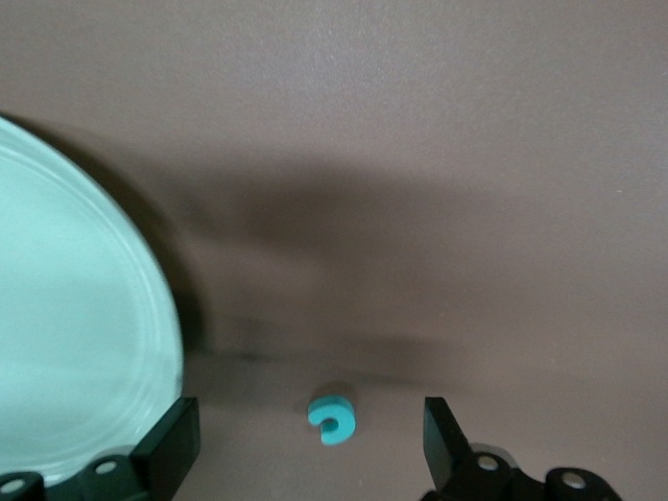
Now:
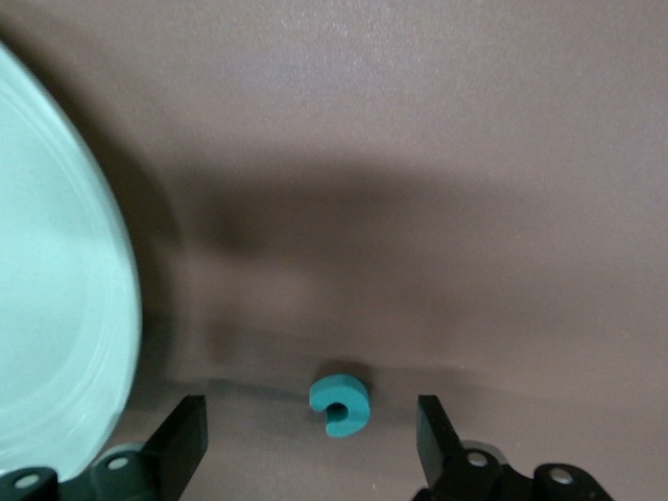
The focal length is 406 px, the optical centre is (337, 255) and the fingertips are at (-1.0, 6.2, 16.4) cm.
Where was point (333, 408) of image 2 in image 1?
[326, 421]
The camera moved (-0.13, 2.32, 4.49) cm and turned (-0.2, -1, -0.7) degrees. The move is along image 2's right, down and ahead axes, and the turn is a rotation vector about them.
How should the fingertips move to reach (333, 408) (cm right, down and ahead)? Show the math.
In image 1: (326, 421)
Lens distortion: small, but the point shifts too little to triangulate reliably
Estimated depth: about 16.7 cm
Right of the camera = (x - centre x) * depth / focal length = (333 - 337) * 16.7 / 406 = -0.2 cm
Down from the camera = (y - centre y) * depth / focal length = (408 - 255) * 16.7 / 406 = 6.3 cm
Offset = (right, down, depth) - fingertips = (-0.2, 6.3, 16.7) - (-1.0, 6.2, 16.4) = (0.8, 0.1, 0.3) cm
Between the fingers? yes
